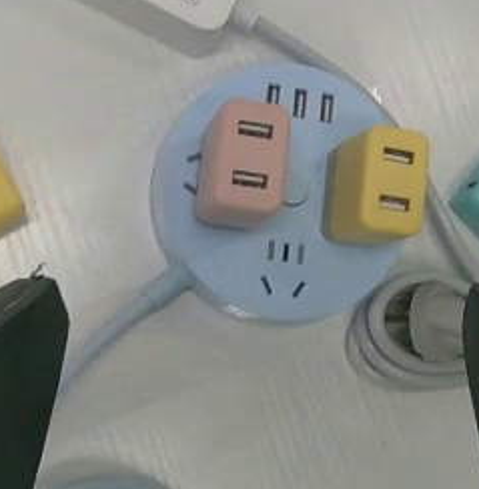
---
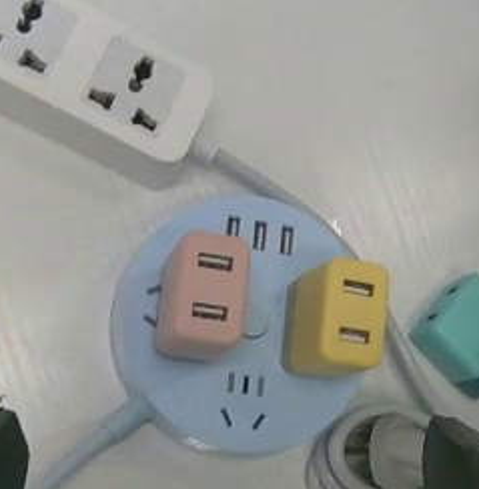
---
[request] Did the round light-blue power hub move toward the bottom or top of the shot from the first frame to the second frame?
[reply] bottom
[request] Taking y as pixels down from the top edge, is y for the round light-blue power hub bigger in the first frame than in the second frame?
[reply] no
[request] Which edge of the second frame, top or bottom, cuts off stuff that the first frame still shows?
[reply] bottom
